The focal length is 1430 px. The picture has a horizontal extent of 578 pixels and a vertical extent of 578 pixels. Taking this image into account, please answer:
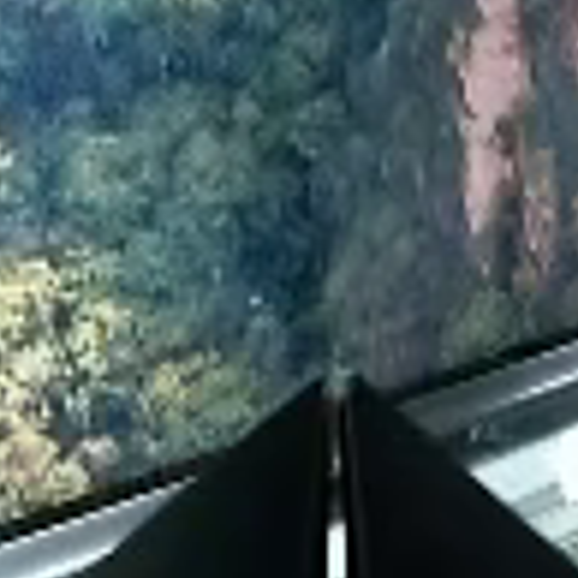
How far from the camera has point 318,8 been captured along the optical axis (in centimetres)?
32.9

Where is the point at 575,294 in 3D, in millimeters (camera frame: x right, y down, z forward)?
(80, 2, 401)

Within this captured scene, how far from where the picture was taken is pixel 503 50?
368 millimetres

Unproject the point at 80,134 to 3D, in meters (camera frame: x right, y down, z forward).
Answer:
(-0.043, -0.032, 0.298)

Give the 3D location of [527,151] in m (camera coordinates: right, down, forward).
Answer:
(0.063, -0.037, 0.380)

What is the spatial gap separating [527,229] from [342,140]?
7.1 cm

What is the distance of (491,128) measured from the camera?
370 millimetres

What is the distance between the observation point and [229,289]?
32.9 cm

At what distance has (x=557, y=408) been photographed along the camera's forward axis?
40.6 centimetres

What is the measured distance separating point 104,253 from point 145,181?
0.018 meters

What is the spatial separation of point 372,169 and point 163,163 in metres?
0.060

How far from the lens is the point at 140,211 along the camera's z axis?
0.310 metres

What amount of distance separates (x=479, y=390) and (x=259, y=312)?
0.080m

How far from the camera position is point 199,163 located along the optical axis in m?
0.317

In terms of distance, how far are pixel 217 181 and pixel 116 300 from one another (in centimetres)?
3.6

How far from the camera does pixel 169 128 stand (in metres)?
0.311

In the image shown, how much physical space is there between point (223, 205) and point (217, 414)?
0.161 ft

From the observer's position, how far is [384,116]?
34.7 cm
